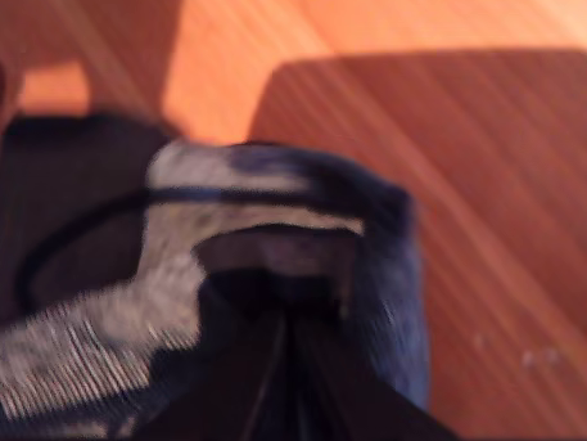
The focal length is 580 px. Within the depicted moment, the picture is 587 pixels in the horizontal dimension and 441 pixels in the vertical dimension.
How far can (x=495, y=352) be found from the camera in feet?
0.43

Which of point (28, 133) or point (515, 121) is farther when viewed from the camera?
point (28, 133)

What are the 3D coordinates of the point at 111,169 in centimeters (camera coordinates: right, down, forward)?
(-5.2, -1.5, 16.5)

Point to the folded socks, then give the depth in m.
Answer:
[93,338], 0.141 m

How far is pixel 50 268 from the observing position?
0.17 meters

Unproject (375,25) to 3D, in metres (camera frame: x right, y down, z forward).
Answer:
(0.021, -0.049, 0.147)

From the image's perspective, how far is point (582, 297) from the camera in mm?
126

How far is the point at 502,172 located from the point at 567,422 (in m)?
0.05

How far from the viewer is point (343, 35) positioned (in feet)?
0.49

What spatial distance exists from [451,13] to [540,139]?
0.04 meters

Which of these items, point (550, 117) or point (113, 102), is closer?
point (550, 117)

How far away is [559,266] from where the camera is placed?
12.8cm

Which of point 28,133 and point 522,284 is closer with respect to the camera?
point 522,284

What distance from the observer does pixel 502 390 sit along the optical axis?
0.426ft

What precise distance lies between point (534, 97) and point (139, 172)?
10.3cm

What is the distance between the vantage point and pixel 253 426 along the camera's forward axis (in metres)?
0.09

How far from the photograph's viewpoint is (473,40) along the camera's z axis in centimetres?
13.8
